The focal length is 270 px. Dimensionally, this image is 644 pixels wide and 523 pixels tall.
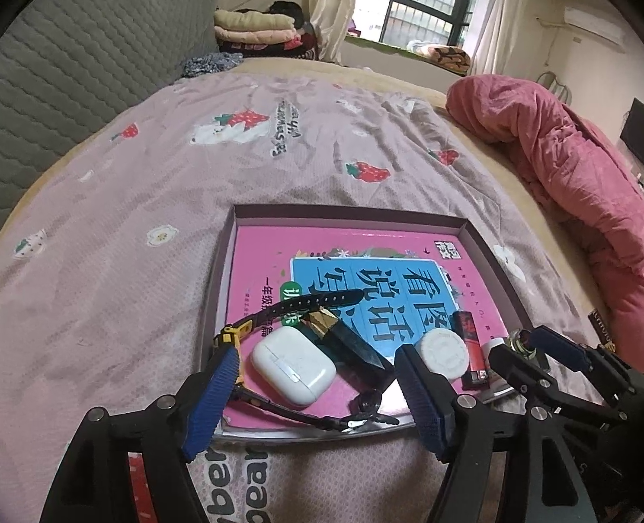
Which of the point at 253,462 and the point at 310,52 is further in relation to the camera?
the point at 310,52

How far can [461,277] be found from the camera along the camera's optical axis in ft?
0.930

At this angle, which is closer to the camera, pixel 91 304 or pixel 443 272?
pixel 91 304

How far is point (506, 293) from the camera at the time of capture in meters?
0.251

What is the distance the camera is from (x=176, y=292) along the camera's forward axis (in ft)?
0.698

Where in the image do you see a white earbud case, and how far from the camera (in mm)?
[293, 366], 170 mm

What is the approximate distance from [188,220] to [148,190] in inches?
3.78

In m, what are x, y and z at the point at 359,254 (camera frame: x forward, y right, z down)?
(0.283, 0.040, -0.008)

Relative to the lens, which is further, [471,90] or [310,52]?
[310,52]

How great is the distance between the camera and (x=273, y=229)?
0.947 feet

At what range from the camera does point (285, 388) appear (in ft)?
0.525

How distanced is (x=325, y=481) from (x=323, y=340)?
0.107 meters

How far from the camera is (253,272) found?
9.68 inches

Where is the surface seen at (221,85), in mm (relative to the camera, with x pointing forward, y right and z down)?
(602, -283, -507)

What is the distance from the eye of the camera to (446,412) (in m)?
0.067

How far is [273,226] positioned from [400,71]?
109.43 inches

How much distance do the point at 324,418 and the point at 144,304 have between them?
0.178 m

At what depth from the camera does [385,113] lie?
0.613 meters
